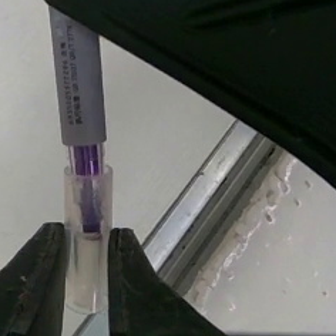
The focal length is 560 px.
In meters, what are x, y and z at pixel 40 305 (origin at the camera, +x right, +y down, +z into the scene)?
(-0.021, 0.023, 0.092)

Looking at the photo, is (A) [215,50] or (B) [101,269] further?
(B) [101,269]

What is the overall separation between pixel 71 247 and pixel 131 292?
55 millimetres

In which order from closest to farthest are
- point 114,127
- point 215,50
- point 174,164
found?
point 215,50 < point 114,127 < point 174,164

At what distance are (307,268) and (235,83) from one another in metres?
0.374

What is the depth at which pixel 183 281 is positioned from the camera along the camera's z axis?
38.7cm

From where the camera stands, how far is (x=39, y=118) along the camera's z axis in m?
0.317

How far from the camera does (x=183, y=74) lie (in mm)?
112

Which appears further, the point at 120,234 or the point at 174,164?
the point at 174,164

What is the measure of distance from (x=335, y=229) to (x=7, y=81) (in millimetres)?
299

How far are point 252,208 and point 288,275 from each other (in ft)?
0.222

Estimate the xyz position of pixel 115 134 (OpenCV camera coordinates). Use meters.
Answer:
(-0.033, -0.021, 0.348)

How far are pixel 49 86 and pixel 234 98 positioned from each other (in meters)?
0.228

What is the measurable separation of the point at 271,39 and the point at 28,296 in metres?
0.064

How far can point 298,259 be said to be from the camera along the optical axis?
0.451 meters

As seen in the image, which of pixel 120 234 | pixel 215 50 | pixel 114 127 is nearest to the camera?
pixel 215 50

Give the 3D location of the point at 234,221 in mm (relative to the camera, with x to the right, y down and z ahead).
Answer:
(47, 39, 412)

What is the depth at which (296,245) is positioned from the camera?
1.475ft

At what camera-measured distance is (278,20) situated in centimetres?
10.5

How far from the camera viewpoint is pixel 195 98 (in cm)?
38.2

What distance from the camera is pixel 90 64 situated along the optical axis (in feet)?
0.407

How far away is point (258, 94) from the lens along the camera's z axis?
4.31 inches

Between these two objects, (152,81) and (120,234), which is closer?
(120,234)
